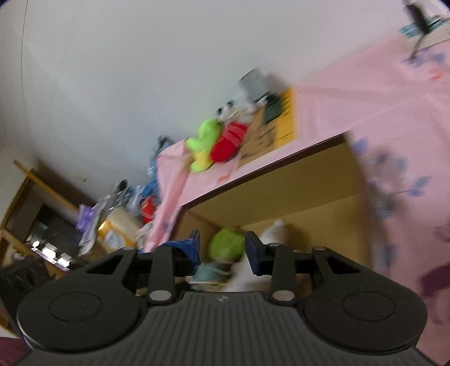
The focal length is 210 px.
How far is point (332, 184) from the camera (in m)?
0.244
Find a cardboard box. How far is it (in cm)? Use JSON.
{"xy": [314, 188], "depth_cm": 26.2}
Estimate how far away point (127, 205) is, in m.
0.908
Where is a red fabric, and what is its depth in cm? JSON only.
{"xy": [233, 134], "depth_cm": 60.7}
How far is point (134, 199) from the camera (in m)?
0.910
